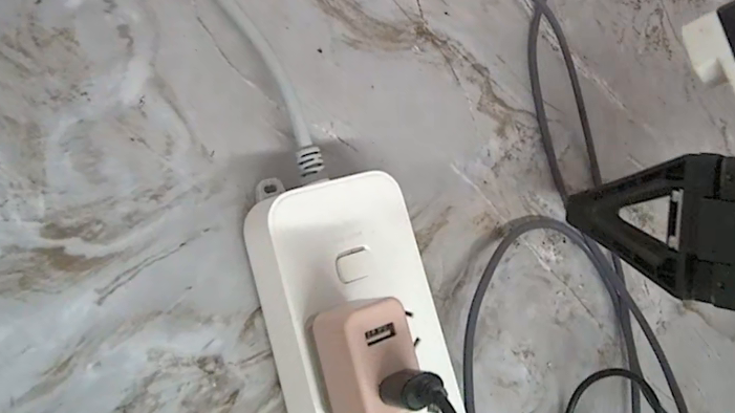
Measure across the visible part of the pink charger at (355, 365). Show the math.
Actual size ≈ 3.8 cm
Opposite edges: (319, 374), (414, 353)
Size in the image = √((414 − 319)² + (374 − 353)²) = 97 px
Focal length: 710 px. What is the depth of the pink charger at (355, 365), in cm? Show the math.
Distance = focal length × actual size ÷ size in the image = 710 × 3.8 ÷ 97 = 27.8 cm
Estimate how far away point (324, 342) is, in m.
0.272
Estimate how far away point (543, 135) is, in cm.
45.5
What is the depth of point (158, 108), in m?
0.321
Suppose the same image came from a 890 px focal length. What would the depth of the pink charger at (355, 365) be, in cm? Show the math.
Distance = focal length × actual size ÷ size in the image = 890 × 3.8 ÷ 97 = 34.9 cm
